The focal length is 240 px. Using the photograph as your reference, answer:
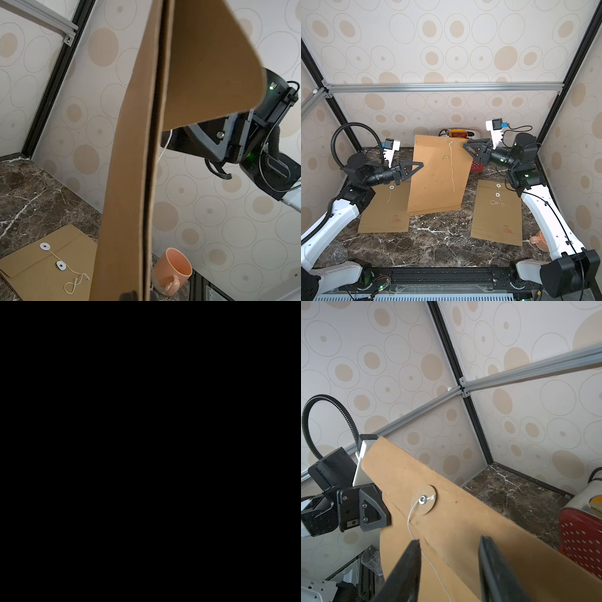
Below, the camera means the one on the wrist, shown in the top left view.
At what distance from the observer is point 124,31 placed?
0.755 meters

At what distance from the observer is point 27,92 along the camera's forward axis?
73.7 cm

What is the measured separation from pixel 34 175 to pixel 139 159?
0.787 meters

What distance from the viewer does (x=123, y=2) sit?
2.448ft

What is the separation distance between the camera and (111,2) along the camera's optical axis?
75.4 centimetres

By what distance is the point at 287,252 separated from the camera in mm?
745

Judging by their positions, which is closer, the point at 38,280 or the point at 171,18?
the point at 171,18

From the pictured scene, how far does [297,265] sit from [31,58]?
1000mm

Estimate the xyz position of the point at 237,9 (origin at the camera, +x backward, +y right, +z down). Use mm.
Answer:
(-683, 233, -353)

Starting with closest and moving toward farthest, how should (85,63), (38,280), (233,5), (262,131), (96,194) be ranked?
1. (262,131)
2. (38,280)
3. (233,5)
4. (85,63)
5. (96,194)

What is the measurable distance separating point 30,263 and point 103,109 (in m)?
0.493

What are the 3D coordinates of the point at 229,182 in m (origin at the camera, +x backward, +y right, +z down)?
(-0.752, 0.245, 0.097)

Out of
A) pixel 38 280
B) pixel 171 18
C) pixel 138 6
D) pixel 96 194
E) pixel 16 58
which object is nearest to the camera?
pixel 171 18

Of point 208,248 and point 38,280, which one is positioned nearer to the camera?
point 38,280

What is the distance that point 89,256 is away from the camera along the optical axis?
594 mm

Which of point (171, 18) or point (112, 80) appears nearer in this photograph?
point (171, 18)

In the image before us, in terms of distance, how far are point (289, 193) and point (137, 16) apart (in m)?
0.630

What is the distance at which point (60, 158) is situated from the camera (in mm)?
870

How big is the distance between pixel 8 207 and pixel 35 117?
35.3 centimetres

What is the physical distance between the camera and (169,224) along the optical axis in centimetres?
81.7

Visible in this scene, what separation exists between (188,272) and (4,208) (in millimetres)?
516

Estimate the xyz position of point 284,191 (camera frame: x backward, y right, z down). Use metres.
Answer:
(-0.356, 0.197, 0.058)

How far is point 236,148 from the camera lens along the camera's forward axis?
0.922 feet
